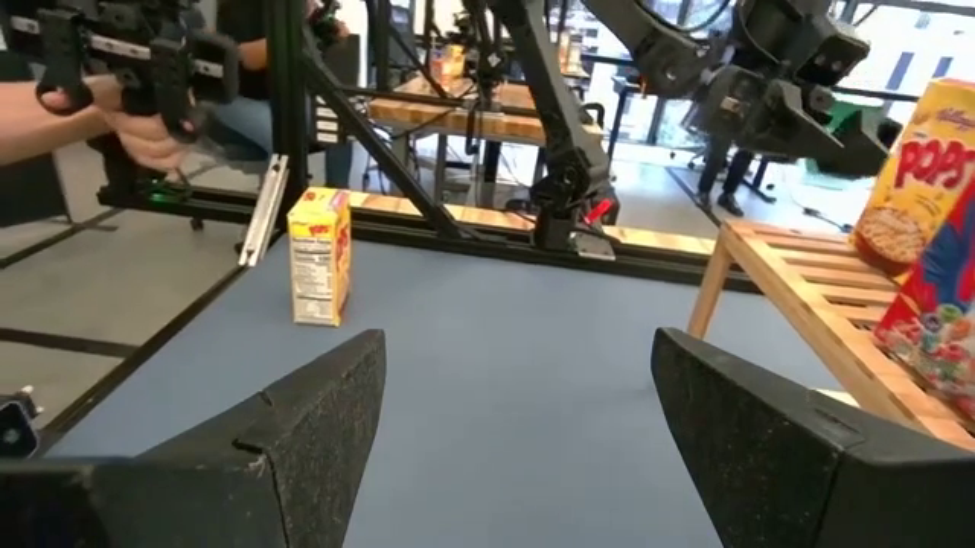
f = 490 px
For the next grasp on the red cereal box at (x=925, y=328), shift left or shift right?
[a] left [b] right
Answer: b
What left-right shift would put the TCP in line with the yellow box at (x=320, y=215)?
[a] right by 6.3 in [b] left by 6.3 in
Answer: b
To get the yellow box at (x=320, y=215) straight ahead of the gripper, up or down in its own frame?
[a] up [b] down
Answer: b
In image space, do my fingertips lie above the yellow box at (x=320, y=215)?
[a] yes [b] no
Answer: b
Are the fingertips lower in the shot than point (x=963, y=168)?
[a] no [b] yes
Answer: b
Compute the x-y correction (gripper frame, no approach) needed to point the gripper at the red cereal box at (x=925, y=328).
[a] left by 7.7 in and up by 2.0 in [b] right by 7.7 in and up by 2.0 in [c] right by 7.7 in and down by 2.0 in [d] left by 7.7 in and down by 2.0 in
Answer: c
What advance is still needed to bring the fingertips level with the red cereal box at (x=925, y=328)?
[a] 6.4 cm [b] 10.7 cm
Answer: b
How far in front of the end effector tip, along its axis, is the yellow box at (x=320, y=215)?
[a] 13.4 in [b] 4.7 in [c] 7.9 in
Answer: a
